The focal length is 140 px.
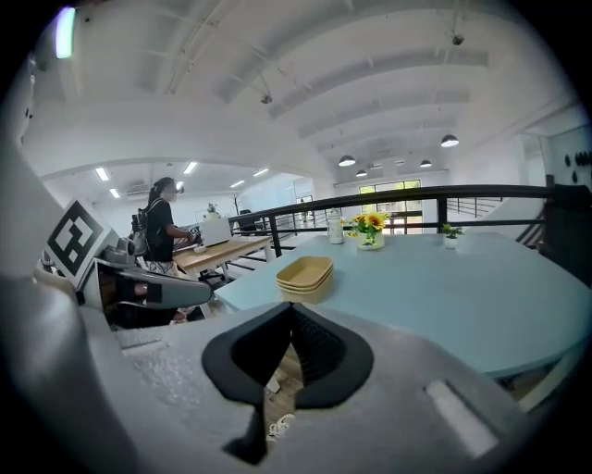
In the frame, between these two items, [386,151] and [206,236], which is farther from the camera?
[386,151]

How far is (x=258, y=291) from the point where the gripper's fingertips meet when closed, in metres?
0.344

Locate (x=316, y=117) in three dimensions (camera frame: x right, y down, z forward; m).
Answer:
(0.700, -3.342, 3.288)

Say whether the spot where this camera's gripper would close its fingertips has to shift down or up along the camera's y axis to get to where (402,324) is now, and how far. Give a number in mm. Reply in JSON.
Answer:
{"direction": "down", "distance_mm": 113}

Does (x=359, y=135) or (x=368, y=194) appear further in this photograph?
(x=359, y=135)

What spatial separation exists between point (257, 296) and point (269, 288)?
5.1 centimetres

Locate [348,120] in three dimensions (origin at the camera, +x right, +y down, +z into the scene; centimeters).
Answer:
(164.8, -334.7, 331.0)

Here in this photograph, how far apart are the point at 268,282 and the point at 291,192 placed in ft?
17.806

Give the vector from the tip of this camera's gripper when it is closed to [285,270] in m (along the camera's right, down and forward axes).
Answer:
(-0.012, 0.050, 0.285)

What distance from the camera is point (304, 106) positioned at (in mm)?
2909

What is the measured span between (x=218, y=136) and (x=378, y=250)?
3123 mm

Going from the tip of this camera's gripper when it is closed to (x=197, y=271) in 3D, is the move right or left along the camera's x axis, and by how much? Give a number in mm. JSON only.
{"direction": "left", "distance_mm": 621}

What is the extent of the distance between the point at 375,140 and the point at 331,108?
6.803 feet

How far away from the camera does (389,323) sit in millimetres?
207

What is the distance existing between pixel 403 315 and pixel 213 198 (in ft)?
18.709

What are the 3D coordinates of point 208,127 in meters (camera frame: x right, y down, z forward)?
(-1.559, -2.005, 2.017)

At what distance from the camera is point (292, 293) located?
0.321 meters

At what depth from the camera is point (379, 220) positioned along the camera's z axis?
54.5 cm

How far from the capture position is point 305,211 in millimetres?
1196

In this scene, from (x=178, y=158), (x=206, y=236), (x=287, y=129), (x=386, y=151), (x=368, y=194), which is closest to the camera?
(x=368, y=194)

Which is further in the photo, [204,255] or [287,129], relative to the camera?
[287,129]

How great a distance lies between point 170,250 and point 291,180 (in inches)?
206.16

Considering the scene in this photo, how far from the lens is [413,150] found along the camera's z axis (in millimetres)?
3801

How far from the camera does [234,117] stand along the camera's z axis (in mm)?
2391

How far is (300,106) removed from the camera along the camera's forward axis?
287.7cm

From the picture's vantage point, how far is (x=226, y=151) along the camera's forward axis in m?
2.378

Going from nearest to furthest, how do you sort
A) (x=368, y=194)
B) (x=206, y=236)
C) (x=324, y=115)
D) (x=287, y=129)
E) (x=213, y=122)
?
(x=368, y=194) → (x=206, y=236) → (x=213, y=122) → (x=324, y=115) → (x=287, y=129)
